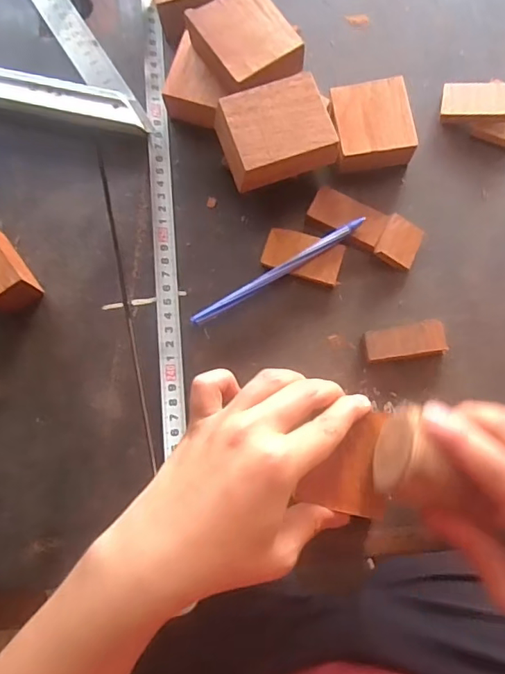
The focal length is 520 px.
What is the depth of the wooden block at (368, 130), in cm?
37.9
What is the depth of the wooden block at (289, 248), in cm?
36.9
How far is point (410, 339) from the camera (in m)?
0.35
